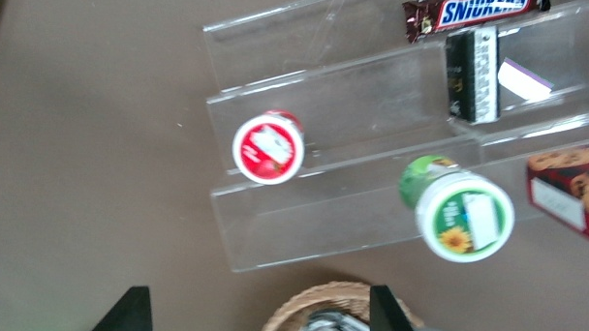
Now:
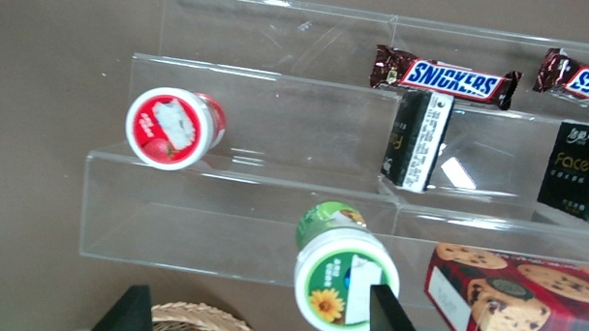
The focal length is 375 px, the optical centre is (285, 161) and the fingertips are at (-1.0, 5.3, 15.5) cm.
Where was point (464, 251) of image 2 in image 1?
[555, 156]
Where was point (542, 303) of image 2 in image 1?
out of view
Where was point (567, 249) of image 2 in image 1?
out of view
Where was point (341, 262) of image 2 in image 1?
[455, 203]
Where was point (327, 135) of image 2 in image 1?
[391, 102]
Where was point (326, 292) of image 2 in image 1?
[452, 231]
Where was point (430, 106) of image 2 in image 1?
[477, 44]
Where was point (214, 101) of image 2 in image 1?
[286, 112]
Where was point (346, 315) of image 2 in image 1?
[475, 242]
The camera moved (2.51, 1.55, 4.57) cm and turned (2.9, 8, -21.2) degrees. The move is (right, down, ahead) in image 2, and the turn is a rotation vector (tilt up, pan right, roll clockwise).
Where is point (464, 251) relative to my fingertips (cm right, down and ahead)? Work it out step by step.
Match in image 1: (555, 156)
Lens distortion: small
Without the rotation = (555, 156) rotated by (-2.9, -8, 21.2) degrees = (467, 256)
Parallax in y = 256 - 251 = 5 px, too small to triangulate
Depth ≈ 26.2 cm
Right of the camera = (x - centre x) × depth / focal length = (464 - 285) × 26.2 / 375 = 12.5 cm
Down from the camera = (y - centre y) × depth / focal length = (251 - 161) × 26.2 / 375 = 6.3 cm
Offset = (right, down, depth) - fingertips = (12.5, 6.3, 26.2) - (-1.0, 5.3, 15.5) = (13.5, 1.0, 10.7) cm
Is that point where the fingertips would close? no
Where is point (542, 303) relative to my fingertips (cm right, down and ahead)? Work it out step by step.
Match in image 1: out of view, so can't triangulate
Depth ≈ 20.1 cm
Right of the camera ≈ 14.0 cm
Down from the camera ≈ 7.7 cm
Offset = (right, down, depth) - fingertips = (14.0, 7.7, 20.1) - (-1.0, 5.3, 15.5) = (15.0, 2.4, 4.6) cm
Is that point where the fingertips would close? no
